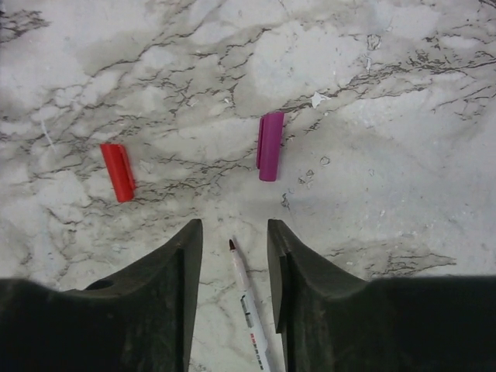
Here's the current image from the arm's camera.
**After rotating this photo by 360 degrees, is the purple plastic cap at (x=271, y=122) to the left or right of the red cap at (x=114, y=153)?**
Right

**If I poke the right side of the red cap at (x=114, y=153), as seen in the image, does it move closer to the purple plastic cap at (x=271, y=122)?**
No

